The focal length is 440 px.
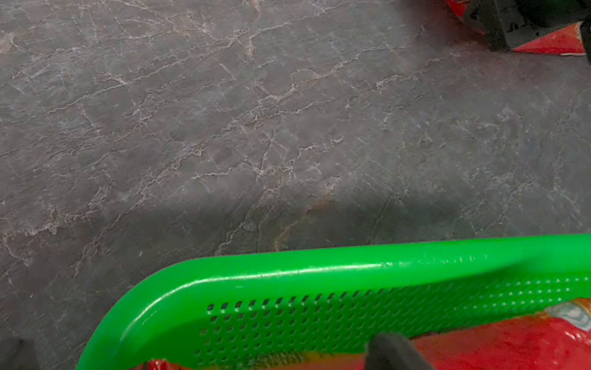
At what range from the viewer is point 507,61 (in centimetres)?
57.3

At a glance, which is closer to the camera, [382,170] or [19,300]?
[19,300]

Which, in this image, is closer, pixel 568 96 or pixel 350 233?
pixel 350 233

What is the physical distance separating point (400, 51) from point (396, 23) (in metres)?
0.048

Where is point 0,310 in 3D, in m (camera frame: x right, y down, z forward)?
(-0.184, 0.075, 0.255)

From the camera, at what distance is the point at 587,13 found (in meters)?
0.407

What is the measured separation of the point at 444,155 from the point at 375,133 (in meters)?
0.067

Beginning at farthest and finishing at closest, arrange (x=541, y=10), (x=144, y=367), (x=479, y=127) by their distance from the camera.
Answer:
(x=479, y=127) → (x=541, y=10) → (x=144, y=367)

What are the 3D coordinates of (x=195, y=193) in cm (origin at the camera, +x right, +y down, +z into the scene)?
(-8.0, 0.6, 34.4)

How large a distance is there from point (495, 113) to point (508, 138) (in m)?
0.031

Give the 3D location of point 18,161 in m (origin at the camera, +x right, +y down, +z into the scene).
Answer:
(-0.210, -0.014, 0.299)

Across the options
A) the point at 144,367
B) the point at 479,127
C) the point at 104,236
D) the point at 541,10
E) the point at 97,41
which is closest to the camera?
the point at 144,367

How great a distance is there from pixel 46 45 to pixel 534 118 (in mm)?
508

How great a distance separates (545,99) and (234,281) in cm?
47.0

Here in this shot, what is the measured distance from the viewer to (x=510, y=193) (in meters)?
0.464

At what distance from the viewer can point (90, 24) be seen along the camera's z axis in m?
0.382

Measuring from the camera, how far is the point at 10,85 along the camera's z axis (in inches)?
12.68

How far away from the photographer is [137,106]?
0.360 meters

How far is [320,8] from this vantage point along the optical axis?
51.1 centimetres

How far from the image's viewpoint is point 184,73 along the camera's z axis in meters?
0.395

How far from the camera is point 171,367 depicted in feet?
0.567

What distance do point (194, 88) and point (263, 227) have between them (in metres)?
0.137

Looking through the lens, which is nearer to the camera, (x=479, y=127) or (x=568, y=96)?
(x=479, y=127)
